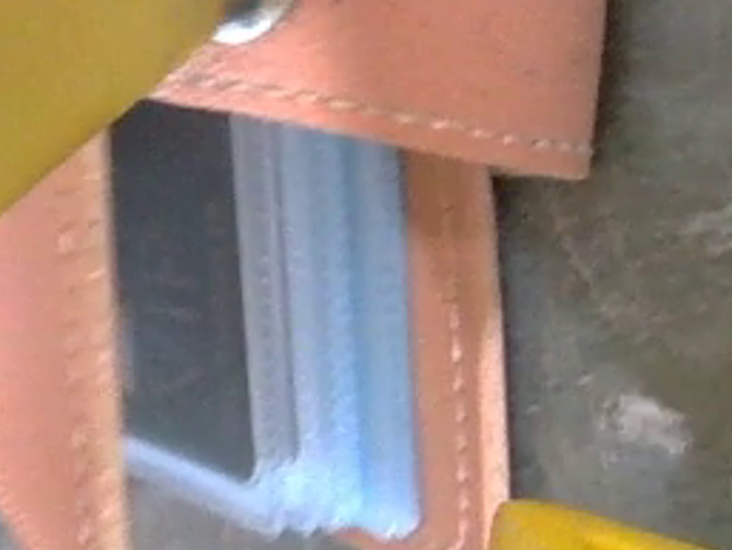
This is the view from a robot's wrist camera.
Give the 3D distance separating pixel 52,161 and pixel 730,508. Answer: 63 millimetres
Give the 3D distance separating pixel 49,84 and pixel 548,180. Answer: 54 millimetres
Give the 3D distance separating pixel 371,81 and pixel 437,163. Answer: 17 millimetres
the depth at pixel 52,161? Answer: 67 millimetres
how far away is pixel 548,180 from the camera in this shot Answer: 104 millimetres
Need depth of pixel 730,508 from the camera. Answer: 98 millimetres
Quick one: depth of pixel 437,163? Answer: 104 millimetres
